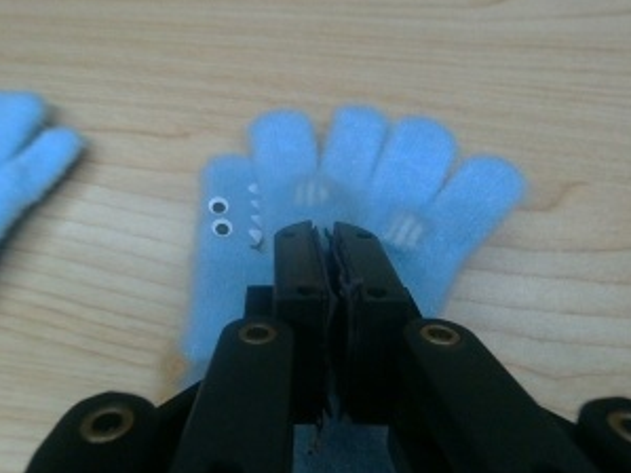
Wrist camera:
**camera to the spot at pixel (408, 81) distance pls
I need it in centimetres.**
18.0

**Depth of the spot at pixel (494, 290) from the viewer? I need it in centimetres.**
14.3

**Give me the direct distance from the spot at pixel (197, 267) to the spot at pixel (499, 248). I need it in centimetres.**
9.2

**Judging from the image, how far is the spot at pixel (49, 178) from the spot at pixel (600, 288)? I need it in centimetres.**
17.9

